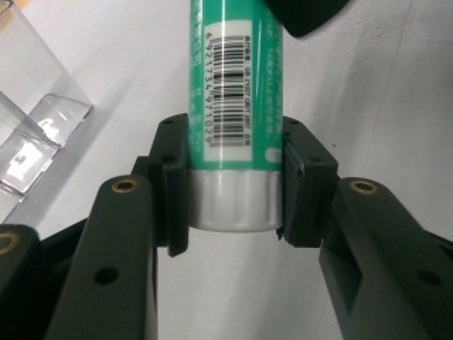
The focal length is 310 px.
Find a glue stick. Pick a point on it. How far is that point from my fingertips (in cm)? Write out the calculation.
Where the fingertips would meet: pixel (220, 156), depth ≈ 10.8 cm
Glue stick: pixel (234, 116), depth ≈ 9.0 cm
Forward = object depth - fingertip depth = 9.0 - 10.8 = -1.8 cm
Right of the fingertips ≈ 0.3 cm
Down from the fingertips ≈ -1.1 cm
Total distance = √(forward² + right² + down²) = √((-1.8)² + 0.3² + (-1.1)²) = 2.1 cm
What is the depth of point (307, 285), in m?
0.141
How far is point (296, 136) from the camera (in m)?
0.100
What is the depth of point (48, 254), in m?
0.070
